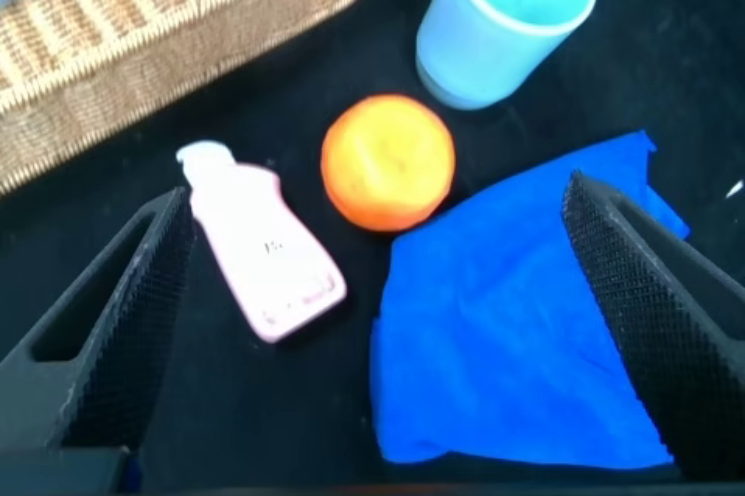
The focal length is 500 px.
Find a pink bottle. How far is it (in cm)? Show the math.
Position in the image: (282, 275)
Edges: (201, 142), (308, 320)
Span in pixels = sqrt((308 - 201)^2 + (320 - 142)^2) = 208 px
Real span ≈ 11.5 cm
Distance = focal length * real span / span in pixels = 500 * 11.5 / 208 = 27.6 cm
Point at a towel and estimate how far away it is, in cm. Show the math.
Position in the image: (500, 384)
Edges: (524, 461), (533, 170)
Span in pixels = sqrt((533 - 524)^2 + (461 - 170)^2) = 291 px
Real span ≈ 16.0 cm
Distance = focal length * real span / span in pixels = 500 * 16.0 / 291 = 27.5 cm
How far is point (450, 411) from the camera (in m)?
0.240
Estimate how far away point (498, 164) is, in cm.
32.4
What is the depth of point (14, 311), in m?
0.257
